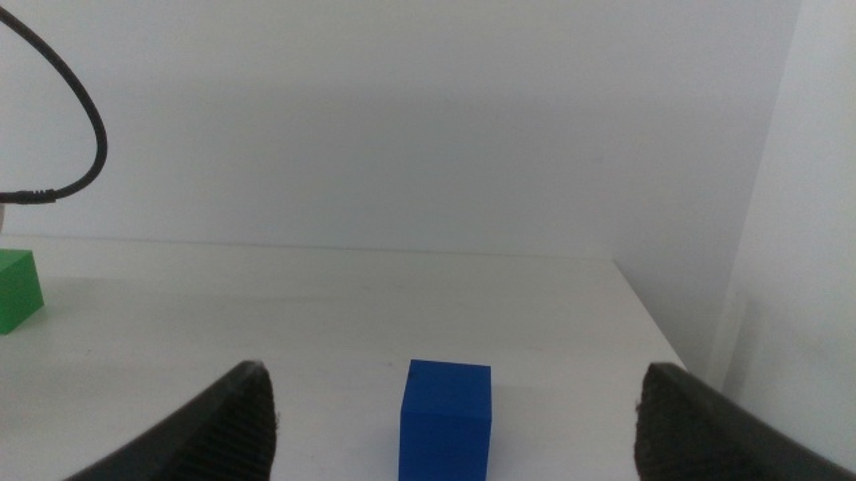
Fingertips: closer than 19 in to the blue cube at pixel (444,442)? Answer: yes
